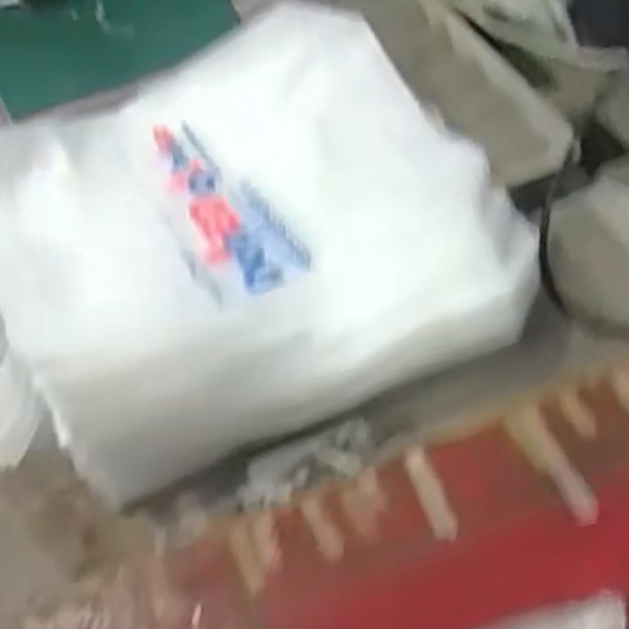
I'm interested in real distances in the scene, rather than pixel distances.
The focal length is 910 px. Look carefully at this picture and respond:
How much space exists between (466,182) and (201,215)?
0.746ft

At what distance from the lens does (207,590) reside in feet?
1.685

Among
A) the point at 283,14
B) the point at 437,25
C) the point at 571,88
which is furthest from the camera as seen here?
the point at 437,25

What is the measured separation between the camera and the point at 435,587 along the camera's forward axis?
517 millimetres

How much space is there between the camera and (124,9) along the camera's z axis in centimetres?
108.8

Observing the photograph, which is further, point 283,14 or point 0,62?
point 0,62

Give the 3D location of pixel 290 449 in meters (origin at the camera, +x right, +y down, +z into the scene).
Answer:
(-0.020, 0.108, 0.746)

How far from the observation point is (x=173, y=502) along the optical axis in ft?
2.378

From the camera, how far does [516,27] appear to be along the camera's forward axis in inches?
40.48

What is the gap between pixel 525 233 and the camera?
75.9cm

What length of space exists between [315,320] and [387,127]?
21.3 cm

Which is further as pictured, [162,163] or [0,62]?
[0,62]

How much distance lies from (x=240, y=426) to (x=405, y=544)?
0.206 metres

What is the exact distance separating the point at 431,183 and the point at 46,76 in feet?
2.144

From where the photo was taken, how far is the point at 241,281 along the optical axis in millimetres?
728

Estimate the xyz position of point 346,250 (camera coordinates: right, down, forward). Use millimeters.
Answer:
(25, -53, 743)

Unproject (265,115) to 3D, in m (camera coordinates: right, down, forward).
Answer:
(-0.044, -0.180, 0.808)

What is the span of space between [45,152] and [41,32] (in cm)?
41.8

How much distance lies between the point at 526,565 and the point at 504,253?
286mm

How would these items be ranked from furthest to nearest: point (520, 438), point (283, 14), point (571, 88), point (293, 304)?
point (571, 88) > point (283, 14) > point (293, 304) > point (520, 438)

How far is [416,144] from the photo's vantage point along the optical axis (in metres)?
0.809

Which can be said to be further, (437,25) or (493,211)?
(437,25)

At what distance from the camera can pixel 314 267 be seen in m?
0.731
